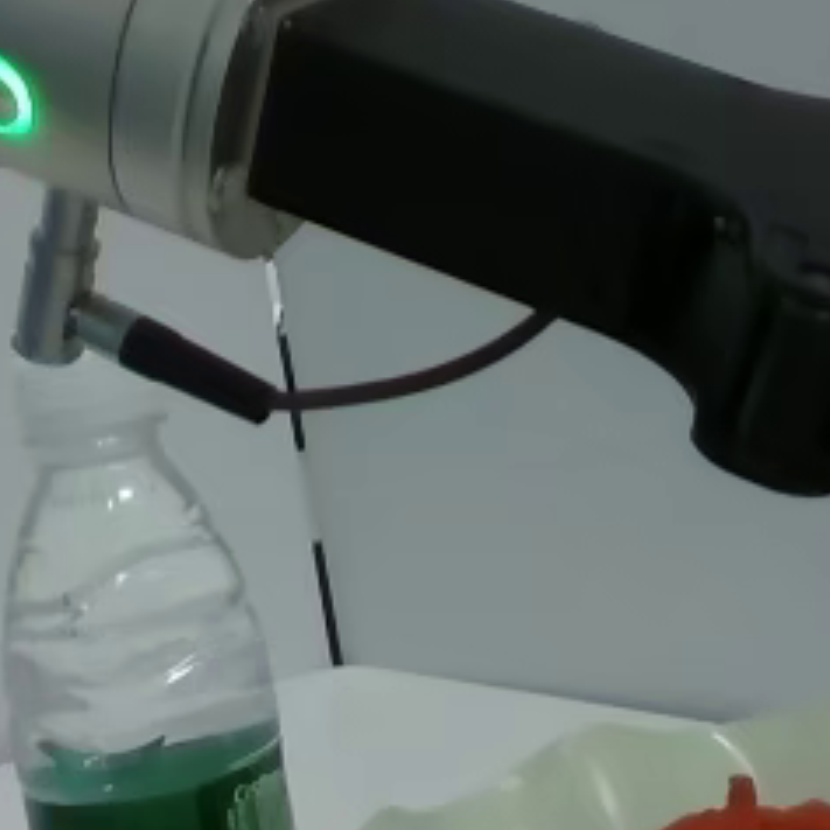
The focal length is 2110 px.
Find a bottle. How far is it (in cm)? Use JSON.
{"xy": [141, 705], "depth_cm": 46.3}
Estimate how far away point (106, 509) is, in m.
0.470
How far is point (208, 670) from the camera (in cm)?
46.9
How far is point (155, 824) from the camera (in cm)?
46.0
